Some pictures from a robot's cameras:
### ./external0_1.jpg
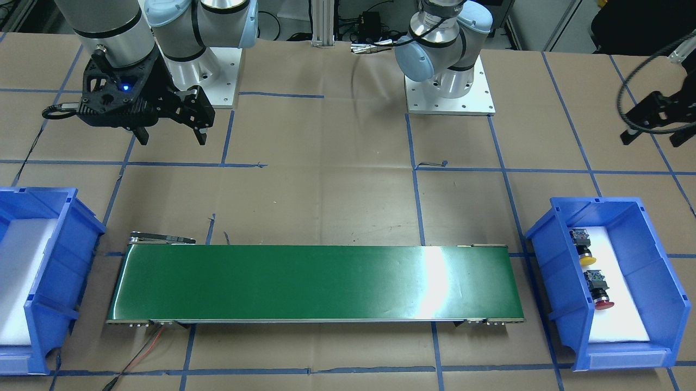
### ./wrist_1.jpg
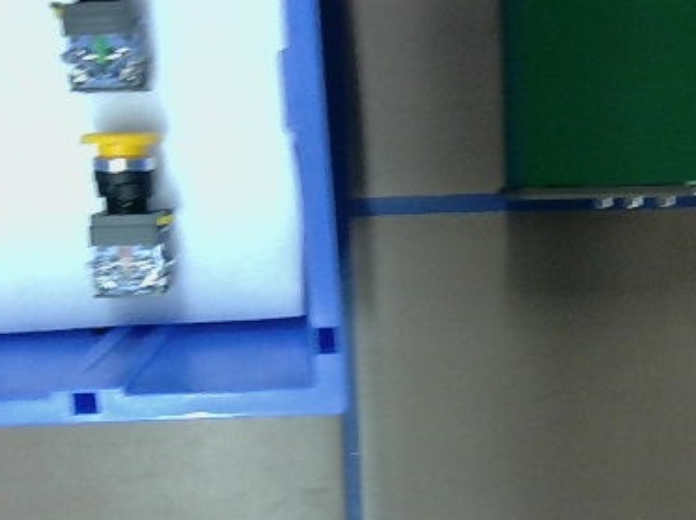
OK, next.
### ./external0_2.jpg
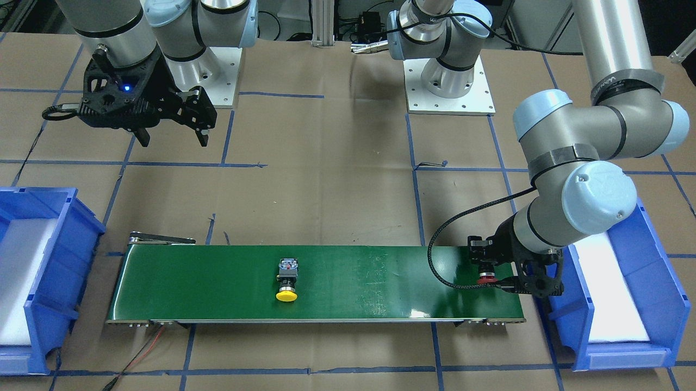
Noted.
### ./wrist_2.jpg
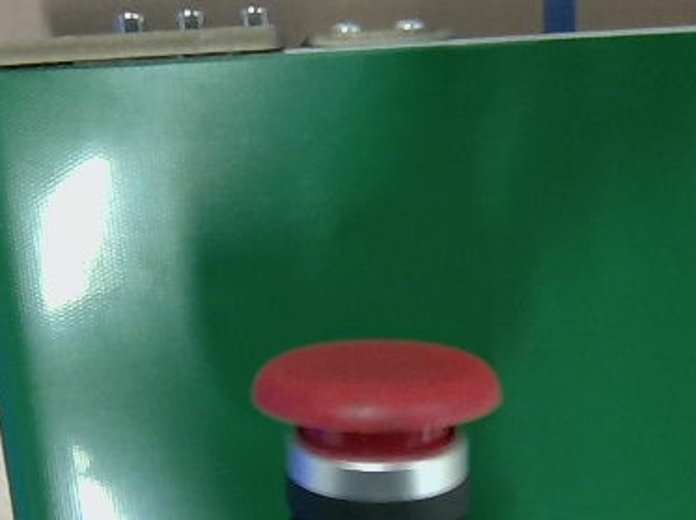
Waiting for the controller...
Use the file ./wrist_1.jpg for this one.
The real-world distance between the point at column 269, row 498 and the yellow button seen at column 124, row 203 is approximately 7 inches.
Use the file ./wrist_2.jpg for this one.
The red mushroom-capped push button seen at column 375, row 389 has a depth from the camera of 6 inches.
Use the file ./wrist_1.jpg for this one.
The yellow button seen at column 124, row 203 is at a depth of 16 inches.
